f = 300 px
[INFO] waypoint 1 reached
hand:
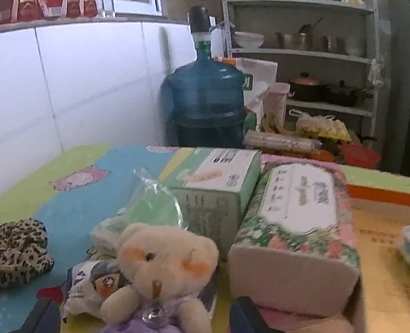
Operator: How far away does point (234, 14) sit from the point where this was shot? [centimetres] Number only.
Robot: 206.2
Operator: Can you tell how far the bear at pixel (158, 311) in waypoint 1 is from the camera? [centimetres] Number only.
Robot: 15.1
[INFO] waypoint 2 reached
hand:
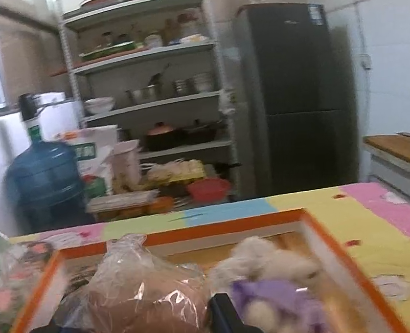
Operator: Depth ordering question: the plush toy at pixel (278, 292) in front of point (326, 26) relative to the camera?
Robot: Yes
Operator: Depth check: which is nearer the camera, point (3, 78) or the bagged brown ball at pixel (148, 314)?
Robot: bagged brown ball at pixel (148, 314)
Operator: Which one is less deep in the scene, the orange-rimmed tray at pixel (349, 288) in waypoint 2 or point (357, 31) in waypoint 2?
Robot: orange-rimmed tray at pixel (349, 288) in waypoint 2
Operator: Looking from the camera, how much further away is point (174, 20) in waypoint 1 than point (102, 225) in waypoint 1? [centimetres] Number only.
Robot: 87.3
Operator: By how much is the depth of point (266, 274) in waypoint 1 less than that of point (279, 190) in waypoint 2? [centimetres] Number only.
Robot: 180.4
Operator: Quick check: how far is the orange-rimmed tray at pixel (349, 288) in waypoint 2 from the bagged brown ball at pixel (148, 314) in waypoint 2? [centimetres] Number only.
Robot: 21.2
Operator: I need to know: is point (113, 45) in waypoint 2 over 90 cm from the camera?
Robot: Yes
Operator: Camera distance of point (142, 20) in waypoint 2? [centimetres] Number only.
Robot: 211.0
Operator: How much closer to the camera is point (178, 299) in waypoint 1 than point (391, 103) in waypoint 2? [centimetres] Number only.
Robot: 139.0
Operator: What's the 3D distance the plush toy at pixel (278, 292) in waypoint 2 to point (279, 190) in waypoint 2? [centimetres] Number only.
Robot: 187.3
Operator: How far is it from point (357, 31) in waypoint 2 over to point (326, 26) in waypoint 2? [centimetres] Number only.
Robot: 23.1
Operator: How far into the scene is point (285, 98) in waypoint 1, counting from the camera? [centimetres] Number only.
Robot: 143.5
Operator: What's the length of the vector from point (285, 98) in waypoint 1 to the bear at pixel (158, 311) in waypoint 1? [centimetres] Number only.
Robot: 141.8
